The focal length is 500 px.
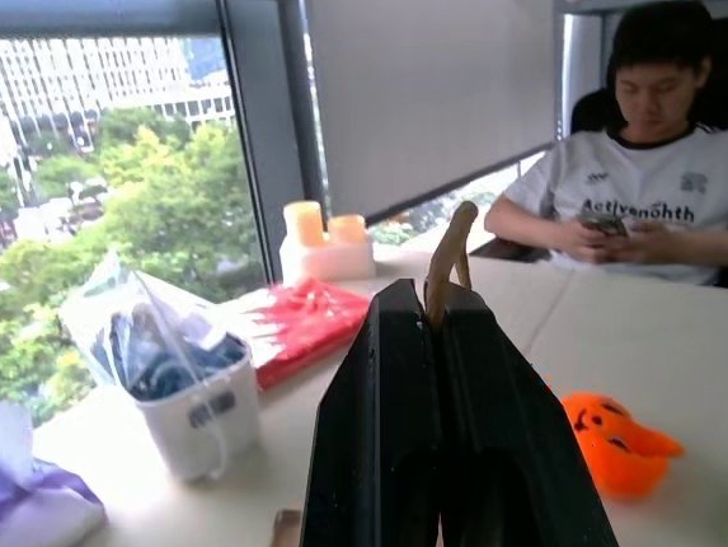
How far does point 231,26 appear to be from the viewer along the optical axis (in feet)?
3.426

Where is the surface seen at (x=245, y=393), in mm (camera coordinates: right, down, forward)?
(-93, 95, 397)

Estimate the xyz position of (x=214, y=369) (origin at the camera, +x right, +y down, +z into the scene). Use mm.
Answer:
(-116, 74, 389)

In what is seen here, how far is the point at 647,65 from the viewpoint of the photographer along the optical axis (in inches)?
34.41

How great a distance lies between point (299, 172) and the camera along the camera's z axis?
108.5 cm

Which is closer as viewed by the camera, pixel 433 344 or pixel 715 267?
pixel 433 344

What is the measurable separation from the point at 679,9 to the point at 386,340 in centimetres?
105.0

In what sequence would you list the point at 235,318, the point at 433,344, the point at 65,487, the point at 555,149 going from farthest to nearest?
the point at 555,149
the point at 235,318
the point at 65,487
the point at 433,344

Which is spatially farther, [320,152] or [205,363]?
[320,152]

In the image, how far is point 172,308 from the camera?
427mm

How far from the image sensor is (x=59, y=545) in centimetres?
33.5

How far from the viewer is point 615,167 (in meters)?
1.000

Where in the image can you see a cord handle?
(447,243)

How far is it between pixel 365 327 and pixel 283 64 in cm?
104.2

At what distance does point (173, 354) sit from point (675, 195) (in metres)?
0.935

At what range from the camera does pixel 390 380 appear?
0.213ft

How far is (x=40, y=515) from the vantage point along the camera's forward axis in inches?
13.50

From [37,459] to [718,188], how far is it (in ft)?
3.543
